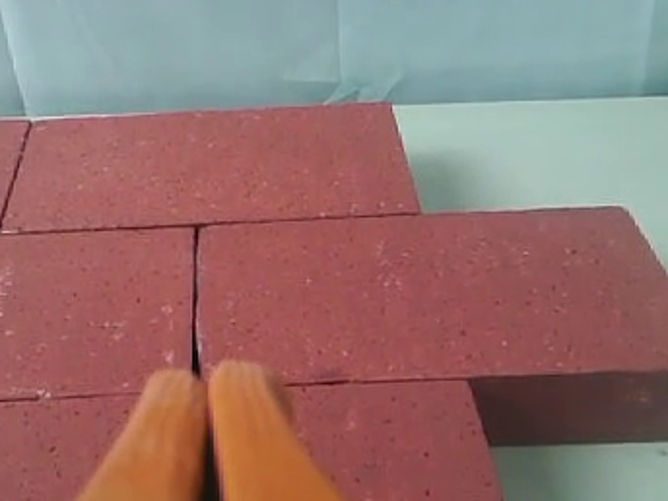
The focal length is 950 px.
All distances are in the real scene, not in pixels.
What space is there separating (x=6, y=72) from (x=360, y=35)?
0.266 metres

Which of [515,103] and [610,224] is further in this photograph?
[515,103]

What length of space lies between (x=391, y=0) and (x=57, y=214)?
0.296 meters

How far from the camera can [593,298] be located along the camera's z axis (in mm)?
487

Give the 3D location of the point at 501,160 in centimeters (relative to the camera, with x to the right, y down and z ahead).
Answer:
(11.1, -6.1, 65.7)

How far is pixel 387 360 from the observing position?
452mm

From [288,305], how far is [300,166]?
0.388 feet

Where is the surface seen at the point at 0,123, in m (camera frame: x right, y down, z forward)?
(-0.214, -0.082, 0.594)

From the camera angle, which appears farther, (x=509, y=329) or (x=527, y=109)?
(x=527, y=109)

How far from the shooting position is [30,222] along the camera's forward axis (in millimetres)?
521

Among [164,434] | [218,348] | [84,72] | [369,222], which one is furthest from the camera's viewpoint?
[84,72]

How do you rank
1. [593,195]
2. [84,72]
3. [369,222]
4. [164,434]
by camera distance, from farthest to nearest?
[84,72] > [593,195] > [369,222] > [164,434]

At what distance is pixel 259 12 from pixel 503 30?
0.177 metres

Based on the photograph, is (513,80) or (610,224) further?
(513,80)

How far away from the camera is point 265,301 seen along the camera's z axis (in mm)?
479

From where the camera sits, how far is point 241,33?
2.260 feet

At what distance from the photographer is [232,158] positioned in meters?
0.570

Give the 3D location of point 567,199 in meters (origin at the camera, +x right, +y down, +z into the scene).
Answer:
(0.146, -0.033, 0.627)

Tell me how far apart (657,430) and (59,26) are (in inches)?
18.47

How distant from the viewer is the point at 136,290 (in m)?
0.483

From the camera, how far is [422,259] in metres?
0.505

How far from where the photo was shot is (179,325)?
0.465 metres

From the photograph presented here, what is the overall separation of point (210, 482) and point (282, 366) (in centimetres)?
35.1
